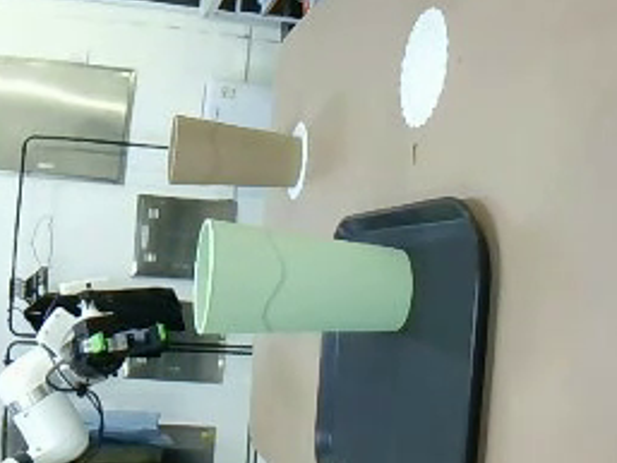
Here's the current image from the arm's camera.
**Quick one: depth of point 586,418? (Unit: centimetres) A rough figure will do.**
42

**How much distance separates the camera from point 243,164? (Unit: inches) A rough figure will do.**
41

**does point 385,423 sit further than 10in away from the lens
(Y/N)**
Y.

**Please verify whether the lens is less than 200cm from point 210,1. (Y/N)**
N.

